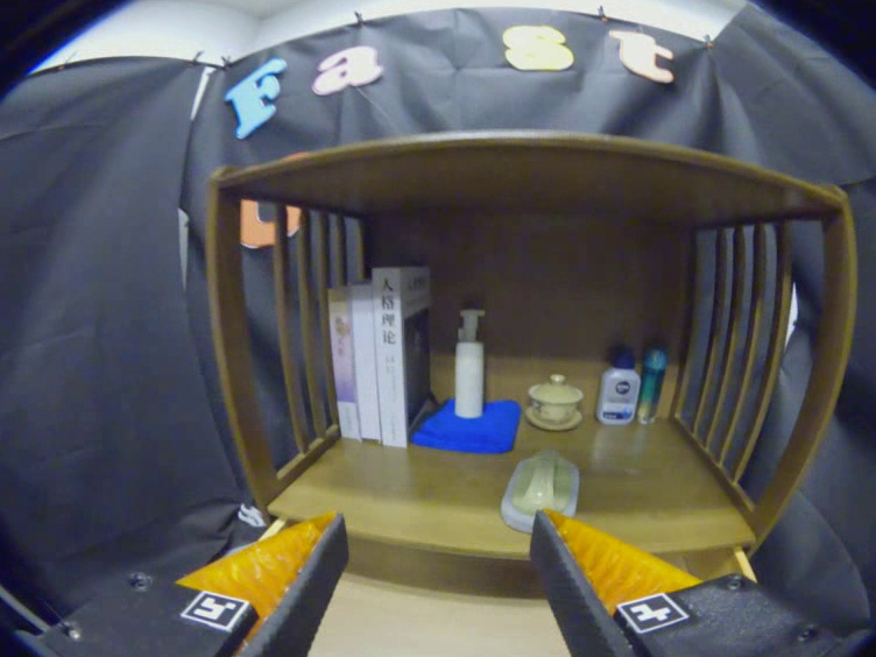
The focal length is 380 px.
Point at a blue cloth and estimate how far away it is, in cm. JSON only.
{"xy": [456, 433], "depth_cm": 51.3}
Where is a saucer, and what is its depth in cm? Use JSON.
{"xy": [570, 422], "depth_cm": 54.7}
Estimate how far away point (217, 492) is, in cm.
107.9
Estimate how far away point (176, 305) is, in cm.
87.7
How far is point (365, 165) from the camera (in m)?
0.269
